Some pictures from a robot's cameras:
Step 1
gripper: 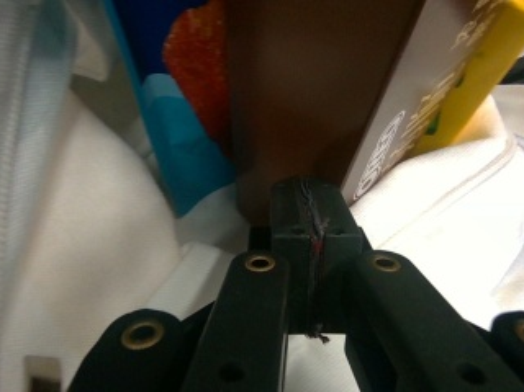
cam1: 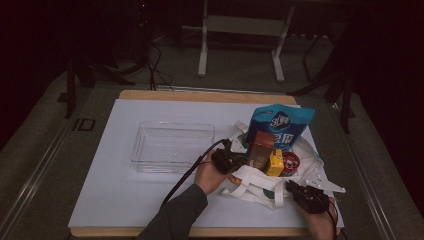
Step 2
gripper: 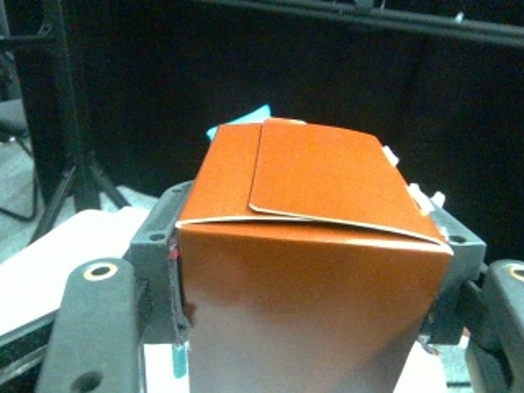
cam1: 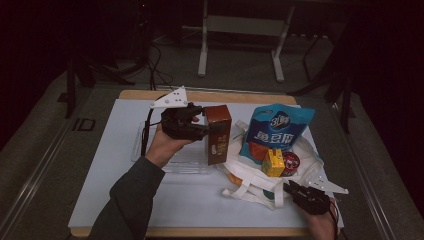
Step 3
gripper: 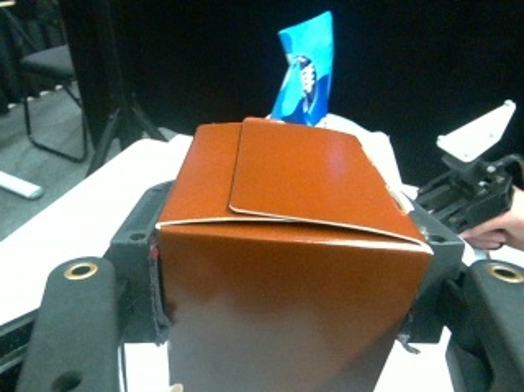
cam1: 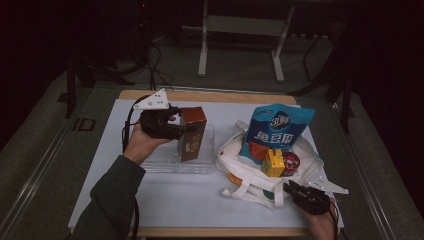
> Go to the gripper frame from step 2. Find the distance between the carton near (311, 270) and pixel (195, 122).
128.1 cm
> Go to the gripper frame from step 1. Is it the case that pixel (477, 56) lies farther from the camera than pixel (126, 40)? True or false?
true
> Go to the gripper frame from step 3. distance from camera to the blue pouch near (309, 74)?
31.8 cm
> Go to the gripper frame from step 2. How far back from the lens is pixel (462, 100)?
101.7 cm
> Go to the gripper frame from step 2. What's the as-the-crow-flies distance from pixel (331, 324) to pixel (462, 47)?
111.5 cm
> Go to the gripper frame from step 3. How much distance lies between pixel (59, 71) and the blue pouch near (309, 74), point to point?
147.4 cm
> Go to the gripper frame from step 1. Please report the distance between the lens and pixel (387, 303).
6.1 cm
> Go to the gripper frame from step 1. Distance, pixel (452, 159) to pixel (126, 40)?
11.3 cm
